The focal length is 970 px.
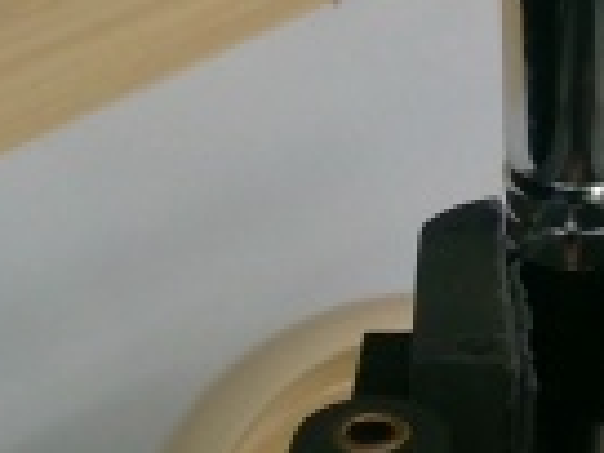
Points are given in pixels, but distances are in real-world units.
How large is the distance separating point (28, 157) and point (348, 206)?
9.3 centimetres

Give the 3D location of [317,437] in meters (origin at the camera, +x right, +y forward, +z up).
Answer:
(0.001, 0.073, -0.016)

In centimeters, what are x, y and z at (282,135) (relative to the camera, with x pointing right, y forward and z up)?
(-0.5, 30.4, 2.8)

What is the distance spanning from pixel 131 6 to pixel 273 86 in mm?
75

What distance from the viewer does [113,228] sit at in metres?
0.284

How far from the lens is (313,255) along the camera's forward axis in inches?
11.09

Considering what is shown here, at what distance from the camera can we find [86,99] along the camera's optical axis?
336mm

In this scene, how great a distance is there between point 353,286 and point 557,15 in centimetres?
20.0

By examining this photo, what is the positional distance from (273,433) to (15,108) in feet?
0.687

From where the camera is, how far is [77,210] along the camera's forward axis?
28.7 cm

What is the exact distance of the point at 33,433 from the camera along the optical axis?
0.827 ft

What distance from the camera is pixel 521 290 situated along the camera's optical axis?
3.60 inches

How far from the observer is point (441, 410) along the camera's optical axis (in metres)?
0.077

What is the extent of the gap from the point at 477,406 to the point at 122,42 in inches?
11.56

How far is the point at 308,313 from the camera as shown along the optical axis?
0.891 feet

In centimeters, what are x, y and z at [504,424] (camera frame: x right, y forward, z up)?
(1.6, 7.6, -1.6)

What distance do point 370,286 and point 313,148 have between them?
0.050 m

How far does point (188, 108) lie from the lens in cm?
30.8
